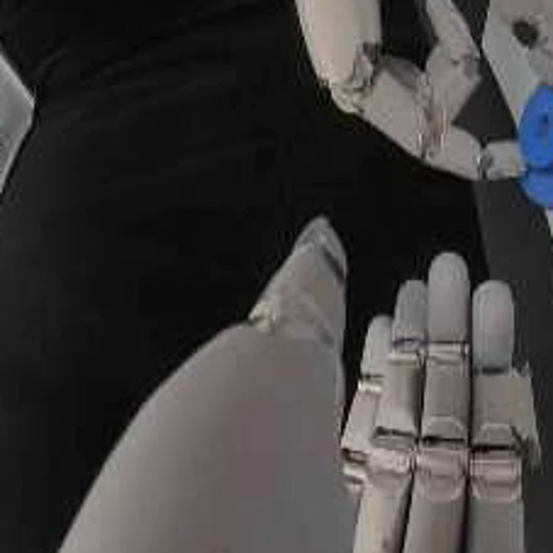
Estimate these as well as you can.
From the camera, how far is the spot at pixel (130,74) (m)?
approximately 1.24 m
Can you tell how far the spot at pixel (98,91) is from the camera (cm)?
approximately 128 cm
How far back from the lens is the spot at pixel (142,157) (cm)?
approximately 98 cm
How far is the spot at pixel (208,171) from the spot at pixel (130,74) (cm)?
approximately 72 cm
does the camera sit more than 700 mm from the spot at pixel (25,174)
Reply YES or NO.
YES
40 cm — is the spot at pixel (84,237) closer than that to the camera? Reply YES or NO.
NO
